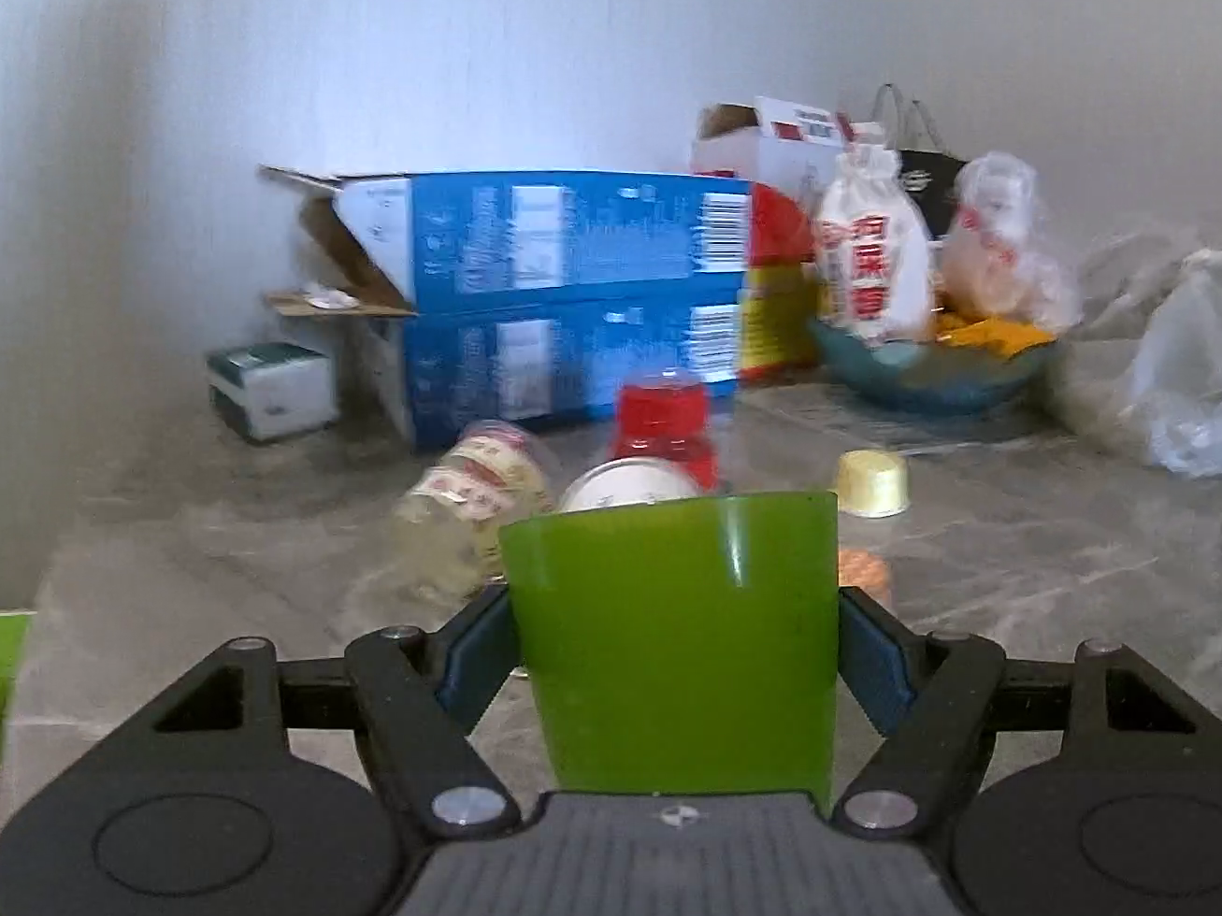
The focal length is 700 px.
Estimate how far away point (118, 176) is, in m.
0.480
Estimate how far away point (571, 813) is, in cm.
5.9
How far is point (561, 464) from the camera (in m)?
0.495
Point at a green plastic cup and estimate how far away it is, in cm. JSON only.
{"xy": [681, 632], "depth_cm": 11.5}
